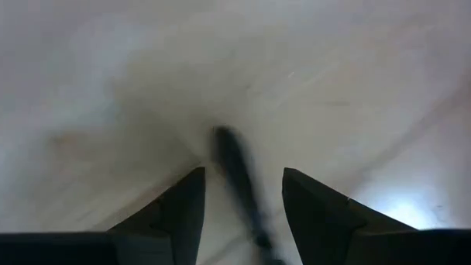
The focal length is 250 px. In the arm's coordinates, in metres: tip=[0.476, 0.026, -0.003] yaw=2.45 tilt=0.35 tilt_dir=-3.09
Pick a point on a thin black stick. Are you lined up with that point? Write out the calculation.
Thin black stick: at (238, 182)
Where the gripper would land: (245, 177)
Offset right in the image ≈ -0.003 m
Offset up in the image ≈ -0.003 m
Image right, in the arm's axes = (cos(yaw), sin(yaw)) = (cos(2.45), sin(2.45)) = (-0.770, 0.638)
Image up, in the arm's axes = (-sin(yaw), cos(yaw)) = (-0.638, -0.770)
Move = offset right * image right + offset up * image up = -0.003 * (-0.770, 0.638) + (-0.003) * (-0.638, -0.770) = (0.004, 0.000) m
Target = tip + move = (0.476, 0.026) + (0.004, 0.000) = (0.480, 0.026) m
Length of the move = sqrt(0.004^2 + 0.000^2) = 0.004 m
Lined up (within 0.02 m)? 0.004 < 0.02, so yes
